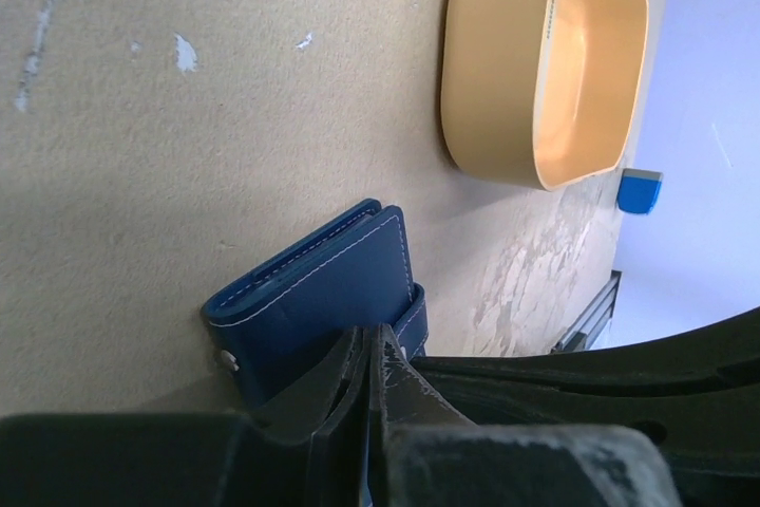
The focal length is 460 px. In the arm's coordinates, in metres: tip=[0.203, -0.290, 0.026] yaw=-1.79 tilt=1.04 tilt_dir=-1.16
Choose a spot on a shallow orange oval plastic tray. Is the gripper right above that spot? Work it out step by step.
Shallow orange oval plastic tray: at (544, 57)
Spot straight below the gripper: (370, 334)
Error right in the image ~ 0.059 m
Error up in the image ~ 0.088 m
Image right, in the arm's axes = (cos(yaw), sin(yaw)) = (cos(-1.79), sin(-1.79)) = (-0.217, -0.976)
Image up, in the arm's axes = (-sin(yaw), cos(yaw)) = (0.976, -0.217)
Move = error right * image right + error up * image up = 0.059 * (-0.217, -0.976) + 0.088 * (0.976, -0.217) = (0.073, -0.077) m
Target = tip + move = (0.203, -0.290) + (0.073, -0.077) = (0.276, -0.367) m
Distance to move = sqrt(0.073**2 + (-0.077)**2) = 0.106 m
Lined up (within 0.02 m)? 0.106 >= 0.02, so no
